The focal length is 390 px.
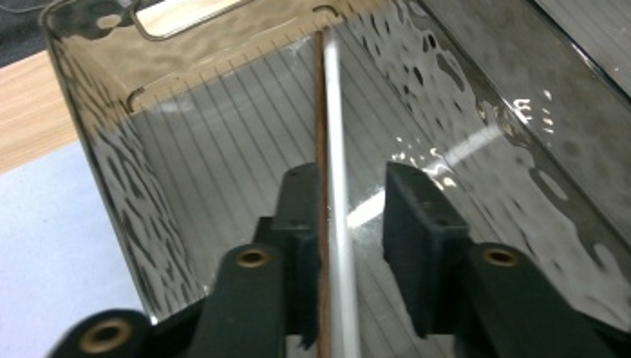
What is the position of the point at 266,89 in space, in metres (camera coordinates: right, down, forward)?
(-0.030, -0.055, 0.241)

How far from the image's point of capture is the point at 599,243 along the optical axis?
14.3 cm

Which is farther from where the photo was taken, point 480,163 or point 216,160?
point 216,160

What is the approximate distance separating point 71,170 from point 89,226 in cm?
3.8

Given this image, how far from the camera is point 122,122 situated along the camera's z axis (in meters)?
0.223

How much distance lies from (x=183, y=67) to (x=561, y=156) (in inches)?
8.72

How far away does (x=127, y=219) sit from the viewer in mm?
150

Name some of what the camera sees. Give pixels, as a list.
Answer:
- brown chopstick (320, 160)

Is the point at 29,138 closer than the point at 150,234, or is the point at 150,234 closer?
the point at 150,234

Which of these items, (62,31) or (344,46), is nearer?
(62,31)

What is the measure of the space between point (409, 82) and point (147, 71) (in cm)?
15.6

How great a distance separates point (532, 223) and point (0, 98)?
336 millimetres

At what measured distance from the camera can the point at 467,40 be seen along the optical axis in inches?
8.46

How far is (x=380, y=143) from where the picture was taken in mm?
227

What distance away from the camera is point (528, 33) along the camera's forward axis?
17.4 centimetres

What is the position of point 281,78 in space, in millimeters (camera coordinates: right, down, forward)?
(-21, -62, 243)

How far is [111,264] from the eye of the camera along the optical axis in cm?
21.0

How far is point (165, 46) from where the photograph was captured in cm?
22.9
